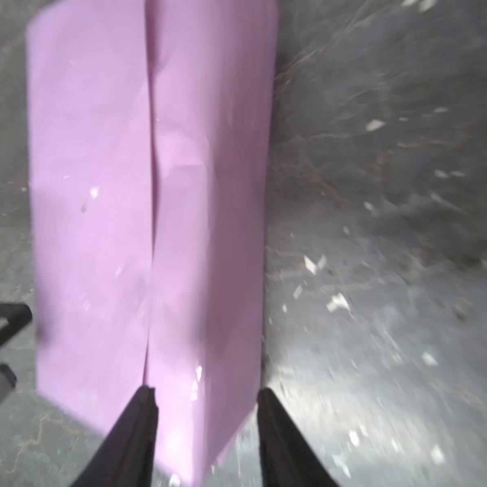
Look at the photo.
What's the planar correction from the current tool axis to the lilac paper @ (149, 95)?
Left 2.1 cm / up 8.8 cm
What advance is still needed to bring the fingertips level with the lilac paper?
6.3 cm
